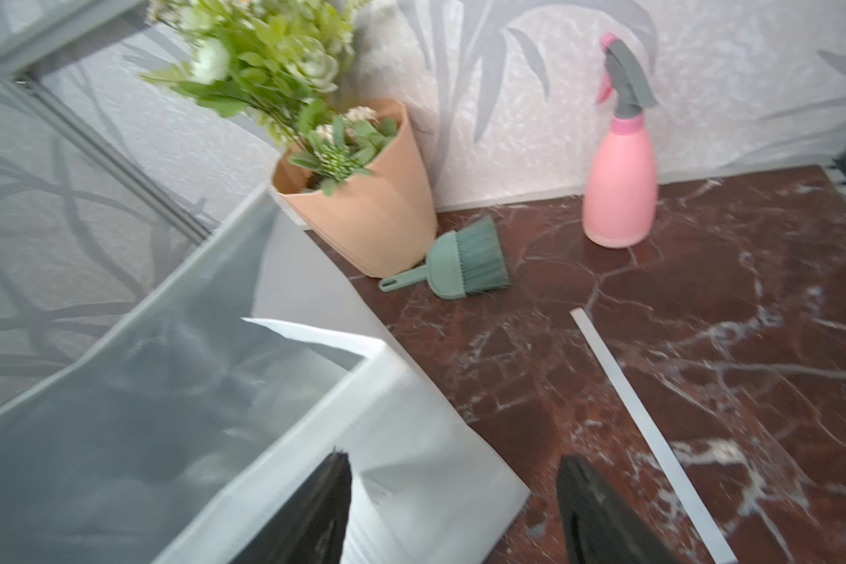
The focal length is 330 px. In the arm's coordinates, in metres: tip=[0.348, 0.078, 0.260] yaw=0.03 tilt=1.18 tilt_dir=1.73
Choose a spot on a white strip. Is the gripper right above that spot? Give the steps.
White strip: pixel (652, 439)
Going straight down, the gripper lands at: (548, 538)
Error right in the image ~ 0.105 m
Error up in the image ~ 0.066 m
Image right, in the arm's axes = (cos(yaw), sin(yaw)) = (cos(0.03), sin(0.03)) = (1.000, 0.030)
Image up, in the arm's axes = (-sin(yaw), cos(yaw)) = (-0.030, 1.000)
Move = error right * image right + error up * image up = 0.105 * (1.000, 0.030) + 0.066 * (-0.030, 1.000) = (0.103, 0.069) m
New position = tip + move = (0.348, 0.078) + (0.103, 0.069) = (0.451, 0.147) m
Length of the move = sqrt(0.103**2 + 0.069**2) = 0.124 m
Lined up (within 0.02 m)? 0.124 >= 0.02, so no
